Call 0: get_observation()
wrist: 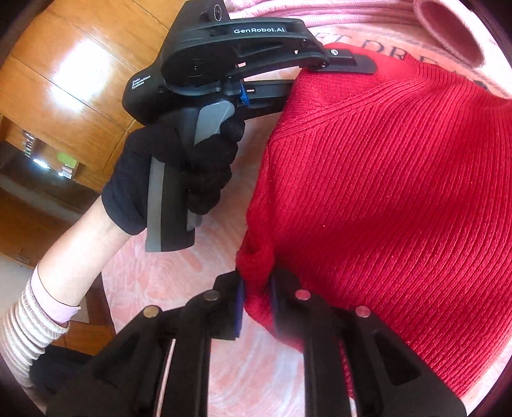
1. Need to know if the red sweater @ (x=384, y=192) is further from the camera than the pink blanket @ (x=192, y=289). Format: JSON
{"result": false}
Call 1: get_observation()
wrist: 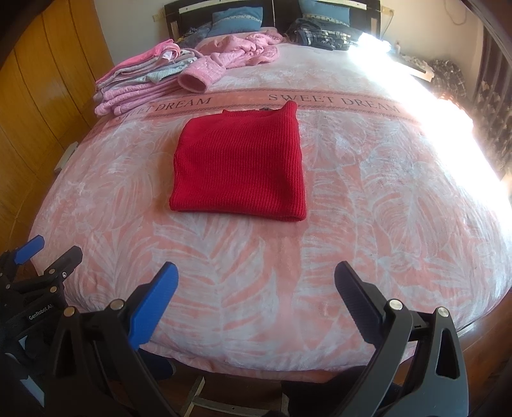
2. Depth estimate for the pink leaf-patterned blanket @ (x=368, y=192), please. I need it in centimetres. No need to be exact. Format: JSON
{"result_cm": 30}
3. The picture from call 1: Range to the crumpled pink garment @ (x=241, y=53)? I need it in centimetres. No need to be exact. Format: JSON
{"result_cm": 69}
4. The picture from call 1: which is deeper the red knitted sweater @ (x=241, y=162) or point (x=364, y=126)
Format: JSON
{"result": "point (x=364, y=126)"}
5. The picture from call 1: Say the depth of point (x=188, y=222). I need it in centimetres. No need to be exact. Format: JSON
{"result_cm": 30}
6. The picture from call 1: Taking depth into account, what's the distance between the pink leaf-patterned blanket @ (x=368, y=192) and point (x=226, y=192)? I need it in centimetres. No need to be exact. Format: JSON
{"result_cm": 24}
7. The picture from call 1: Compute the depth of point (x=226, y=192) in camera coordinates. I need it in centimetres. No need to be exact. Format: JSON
{"result_cm": 29}
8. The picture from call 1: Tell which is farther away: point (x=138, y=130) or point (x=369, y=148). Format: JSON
{"result": "point (x=138, y=130)"}
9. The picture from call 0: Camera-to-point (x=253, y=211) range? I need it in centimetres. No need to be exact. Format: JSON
{"result_cm": 13}
